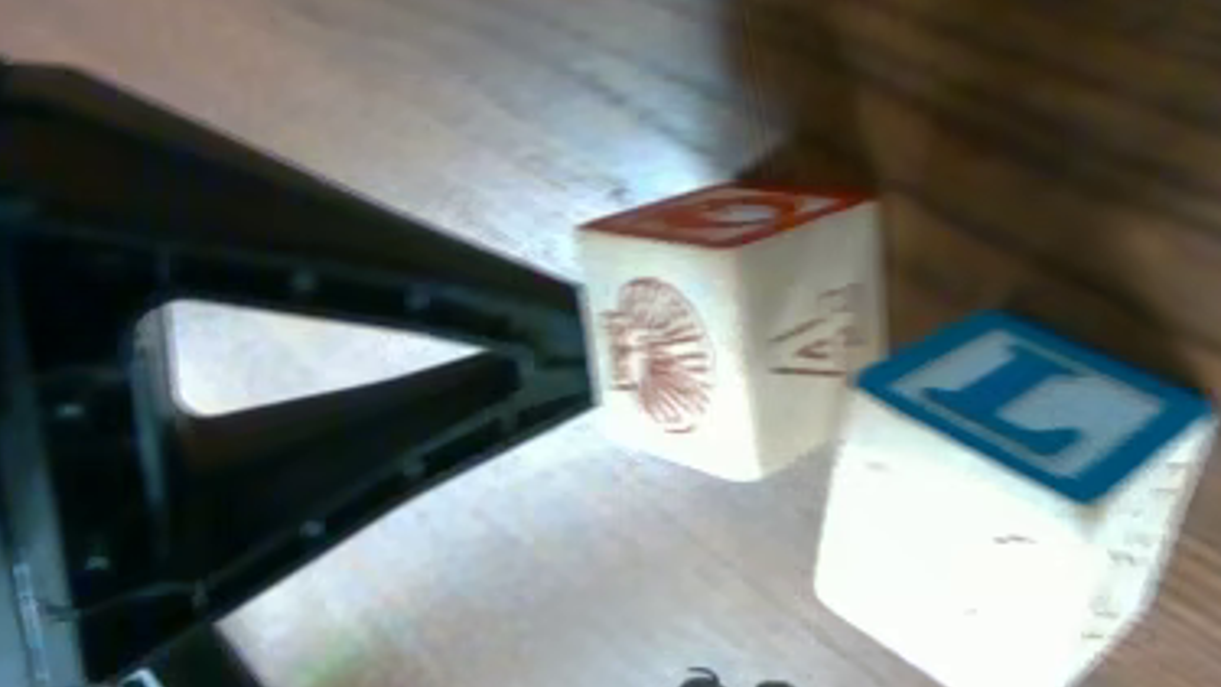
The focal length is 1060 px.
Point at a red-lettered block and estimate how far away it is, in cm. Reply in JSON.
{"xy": [730, 271], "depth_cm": 12.4}
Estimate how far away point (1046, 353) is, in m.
0.124
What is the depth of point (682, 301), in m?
0.130
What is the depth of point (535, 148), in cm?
19.3
